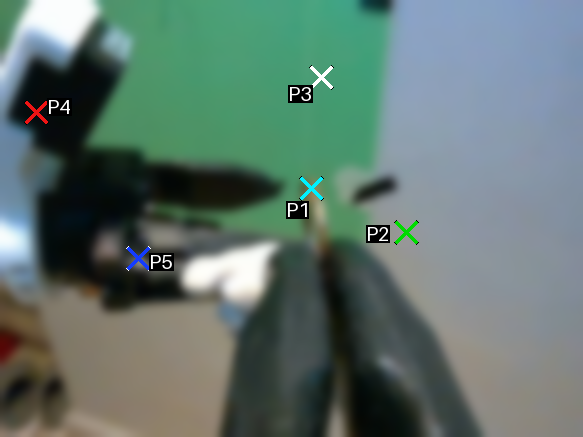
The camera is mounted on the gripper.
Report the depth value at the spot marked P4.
The depth is 11.3 centimeters.

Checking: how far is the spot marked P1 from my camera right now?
The spot marked P1 sits about 10.8 centimeters away.

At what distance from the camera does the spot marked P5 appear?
The depth is 13.6 centimeters.

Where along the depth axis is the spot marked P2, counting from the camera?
Maybe 43.4 centimeters.

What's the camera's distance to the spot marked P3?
Close to 39.6 centimeters.

